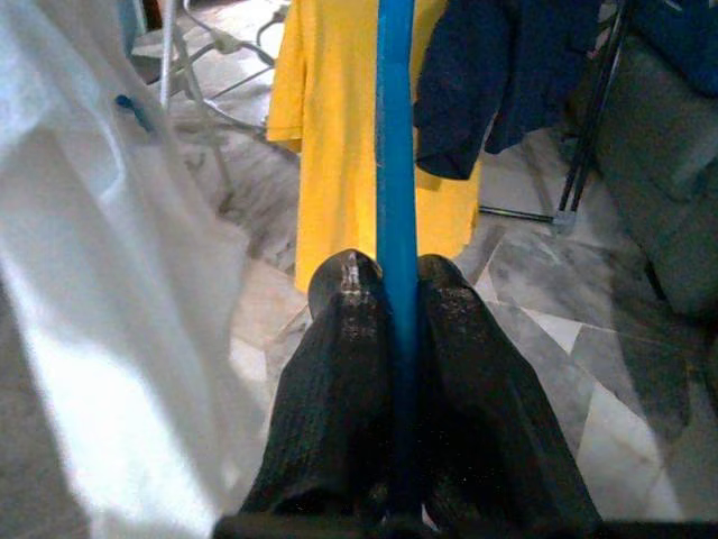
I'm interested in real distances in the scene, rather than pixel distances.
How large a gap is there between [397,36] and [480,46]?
0.518m

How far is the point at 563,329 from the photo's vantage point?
38.15 inches

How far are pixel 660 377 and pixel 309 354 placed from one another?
1051mm

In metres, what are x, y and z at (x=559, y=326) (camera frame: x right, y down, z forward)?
(0.433, 0.131, 0.976)

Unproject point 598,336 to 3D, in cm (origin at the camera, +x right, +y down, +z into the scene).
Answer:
(51.0, 15.1, 96.1)

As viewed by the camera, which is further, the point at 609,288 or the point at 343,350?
the point at 609,288

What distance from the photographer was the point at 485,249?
114.6 cm

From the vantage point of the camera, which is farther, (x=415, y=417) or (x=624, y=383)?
(x=624, y=383)

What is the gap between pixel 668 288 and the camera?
0.959 meters

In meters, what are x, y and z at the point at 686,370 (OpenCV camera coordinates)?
(0.662, 0.211, 0.912)

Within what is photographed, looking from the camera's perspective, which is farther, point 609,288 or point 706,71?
point 609,288

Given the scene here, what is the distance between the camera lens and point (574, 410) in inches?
33.16

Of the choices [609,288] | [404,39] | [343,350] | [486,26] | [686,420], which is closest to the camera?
[343,350]

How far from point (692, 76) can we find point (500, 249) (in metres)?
0.515

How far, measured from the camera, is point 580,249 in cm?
116.4

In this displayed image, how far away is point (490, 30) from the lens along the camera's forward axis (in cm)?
54.1

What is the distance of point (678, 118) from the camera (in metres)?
0.907

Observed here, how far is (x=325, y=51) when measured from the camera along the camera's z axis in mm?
581

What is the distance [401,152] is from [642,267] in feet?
4.100

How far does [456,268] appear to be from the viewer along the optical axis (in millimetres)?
87

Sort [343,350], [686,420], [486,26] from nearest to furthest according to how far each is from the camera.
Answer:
[343,350] → [486,26] → [686,420]

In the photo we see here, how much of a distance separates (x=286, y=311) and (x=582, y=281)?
0.701m

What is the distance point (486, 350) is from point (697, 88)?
3.571 feet
